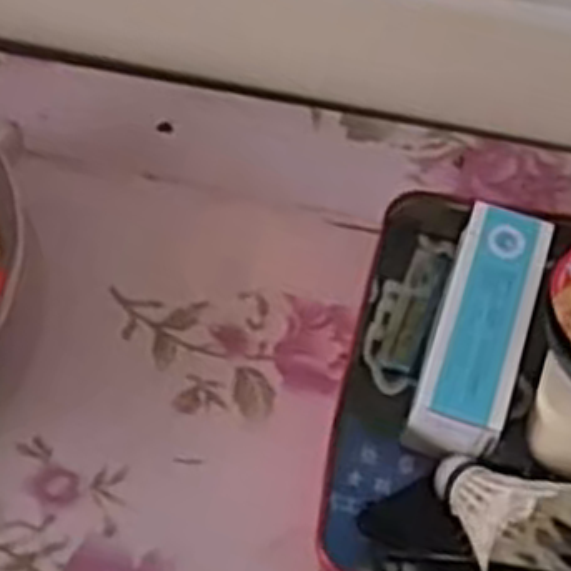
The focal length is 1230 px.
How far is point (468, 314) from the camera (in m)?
0.619
